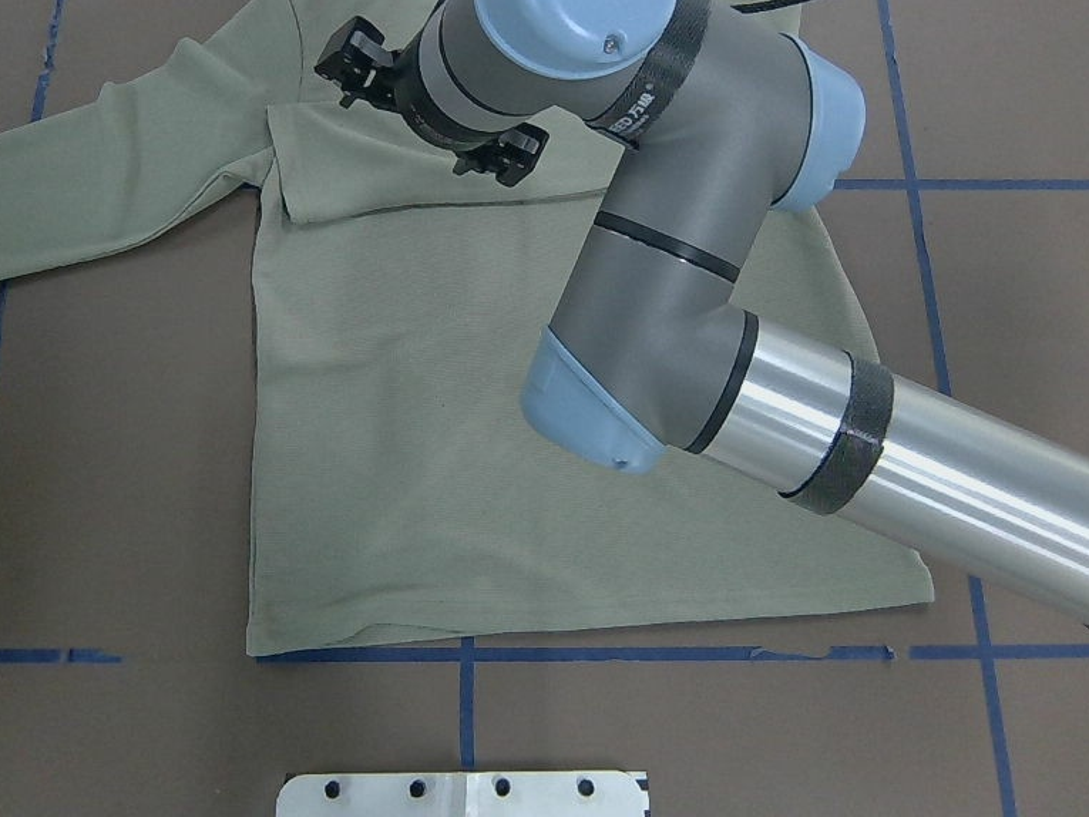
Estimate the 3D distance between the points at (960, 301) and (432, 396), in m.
0.464
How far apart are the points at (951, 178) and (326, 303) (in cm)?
57.3
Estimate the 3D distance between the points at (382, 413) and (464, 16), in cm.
43.2
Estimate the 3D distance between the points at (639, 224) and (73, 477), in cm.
55.6
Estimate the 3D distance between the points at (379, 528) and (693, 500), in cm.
25.1
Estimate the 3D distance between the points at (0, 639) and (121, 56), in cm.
52.3
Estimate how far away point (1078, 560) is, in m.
0.454
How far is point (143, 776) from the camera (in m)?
0.727
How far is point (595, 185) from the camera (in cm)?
89.7
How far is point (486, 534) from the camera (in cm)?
78.4
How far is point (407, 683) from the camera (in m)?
0.749
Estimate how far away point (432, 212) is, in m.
0.886
